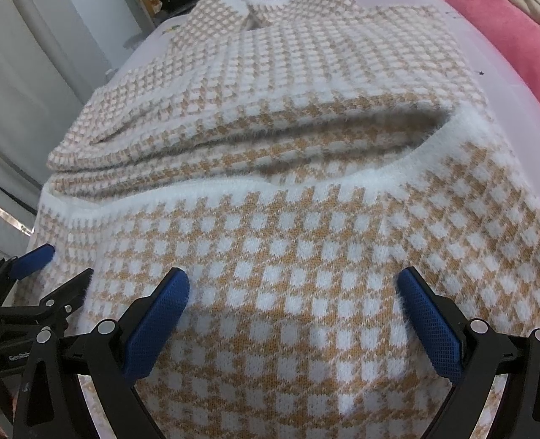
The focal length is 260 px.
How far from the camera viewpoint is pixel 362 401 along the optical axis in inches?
3.41

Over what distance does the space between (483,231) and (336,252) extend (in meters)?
0.073

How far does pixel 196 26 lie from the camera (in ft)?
0.897

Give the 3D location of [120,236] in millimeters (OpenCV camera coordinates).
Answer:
(-100, 13, 155)

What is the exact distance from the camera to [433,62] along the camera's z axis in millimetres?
126

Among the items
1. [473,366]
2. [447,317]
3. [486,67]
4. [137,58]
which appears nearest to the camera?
[473,366]

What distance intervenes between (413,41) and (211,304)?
222mm

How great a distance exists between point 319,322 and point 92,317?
14.3 cm

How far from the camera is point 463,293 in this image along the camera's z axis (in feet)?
0.288

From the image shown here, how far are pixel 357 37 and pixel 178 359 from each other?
0.822 ft

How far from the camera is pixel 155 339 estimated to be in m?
0.085

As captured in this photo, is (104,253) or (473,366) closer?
(473,366)

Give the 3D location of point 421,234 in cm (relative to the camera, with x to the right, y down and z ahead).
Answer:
(7.0, 0.8, 10.6)

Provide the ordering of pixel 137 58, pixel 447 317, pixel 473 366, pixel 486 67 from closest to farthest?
1. pixel 473 366
2. pixel 447 317
3. pixel 486 67
4. pixel 137 58

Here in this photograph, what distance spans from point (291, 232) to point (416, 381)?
9.4cm

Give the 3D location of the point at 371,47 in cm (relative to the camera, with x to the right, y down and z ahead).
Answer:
(7.3, -12.7, 15.2)

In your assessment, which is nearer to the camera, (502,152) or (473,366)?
(473,366)

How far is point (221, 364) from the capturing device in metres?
0.106

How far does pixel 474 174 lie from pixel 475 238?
1.20 inches

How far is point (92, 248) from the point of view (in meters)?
0.176

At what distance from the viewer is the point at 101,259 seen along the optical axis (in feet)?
0.511

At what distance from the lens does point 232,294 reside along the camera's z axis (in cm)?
12.0

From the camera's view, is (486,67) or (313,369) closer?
(313,369)
